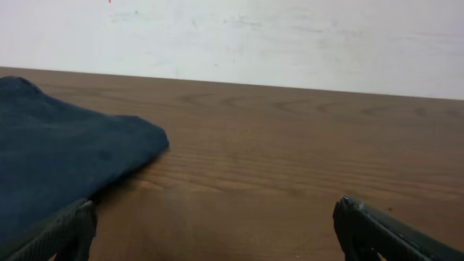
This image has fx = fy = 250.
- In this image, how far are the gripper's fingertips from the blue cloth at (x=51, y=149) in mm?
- 228mm
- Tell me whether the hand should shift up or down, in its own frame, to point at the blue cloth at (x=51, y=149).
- down
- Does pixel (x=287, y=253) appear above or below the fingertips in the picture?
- below
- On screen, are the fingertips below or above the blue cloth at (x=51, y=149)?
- below
